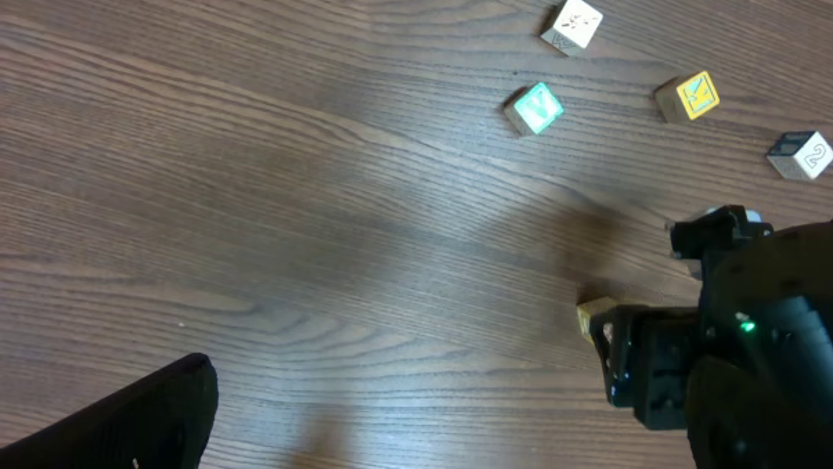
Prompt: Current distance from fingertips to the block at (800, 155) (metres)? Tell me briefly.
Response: The block at (800, 155) is 0.425 meters away.

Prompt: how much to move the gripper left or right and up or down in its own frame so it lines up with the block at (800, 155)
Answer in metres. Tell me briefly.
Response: It's 0.303 meters right and 0.045 meters down.

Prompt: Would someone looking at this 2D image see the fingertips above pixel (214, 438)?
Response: Yes.

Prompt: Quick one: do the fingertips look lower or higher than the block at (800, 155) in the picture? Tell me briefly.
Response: The fingertips are lower in the picture.

